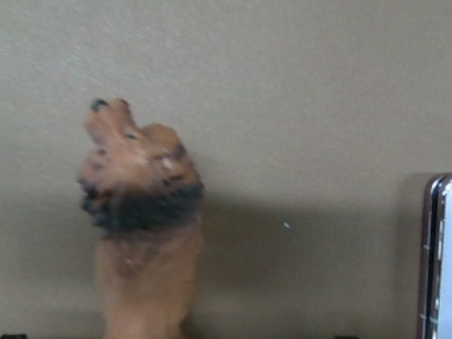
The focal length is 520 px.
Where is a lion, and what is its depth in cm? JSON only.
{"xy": [140, 181], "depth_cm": 13.3}
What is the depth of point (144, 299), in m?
0.15
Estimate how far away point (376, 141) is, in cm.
19.9
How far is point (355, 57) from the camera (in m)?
0.20
